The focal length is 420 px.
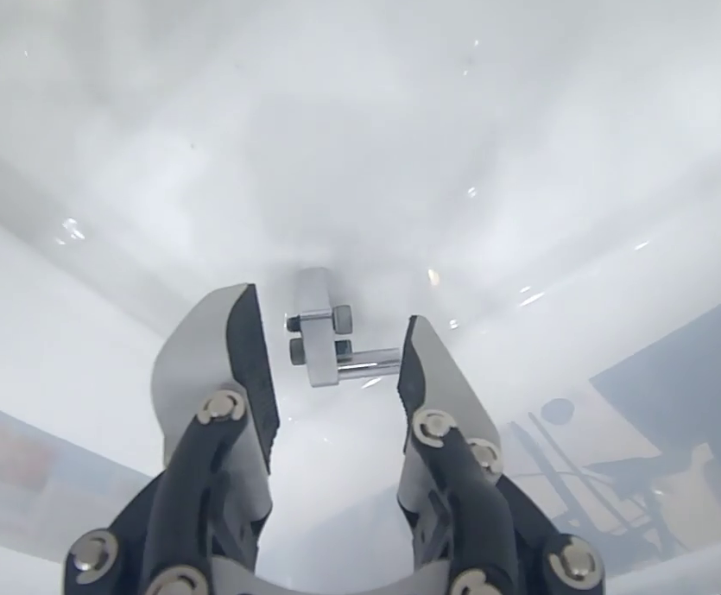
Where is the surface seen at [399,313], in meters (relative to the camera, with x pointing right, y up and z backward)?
(0.016, -0.006, -0.172)

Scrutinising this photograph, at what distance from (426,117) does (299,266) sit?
0.208 ft

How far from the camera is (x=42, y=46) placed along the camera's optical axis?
0.099 meters

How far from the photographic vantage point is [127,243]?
0.440 ft

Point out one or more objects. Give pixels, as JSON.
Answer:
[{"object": "clear tray", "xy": [540, 129]}]

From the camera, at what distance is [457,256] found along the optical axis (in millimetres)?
160

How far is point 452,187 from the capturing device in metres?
0.144

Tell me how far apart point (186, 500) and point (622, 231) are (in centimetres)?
16.9

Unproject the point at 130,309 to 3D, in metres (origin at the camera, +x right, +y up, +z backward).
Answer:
(-0.088, -0.004, -0.150)

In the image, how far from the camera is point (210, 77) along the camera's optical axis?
112 mm

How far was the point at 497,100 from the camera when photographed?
0.427 feet

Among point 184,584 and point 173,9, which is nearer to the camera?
point 184,584

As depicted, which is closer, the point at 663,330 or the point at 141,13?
the point at 141,13

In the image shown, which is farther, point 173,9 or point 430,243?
point 430,243

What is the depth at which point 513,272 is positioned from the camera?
0.168 metres

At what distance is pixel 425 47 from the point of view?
0.119 m

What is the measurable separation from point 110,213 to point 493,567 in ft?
0.459
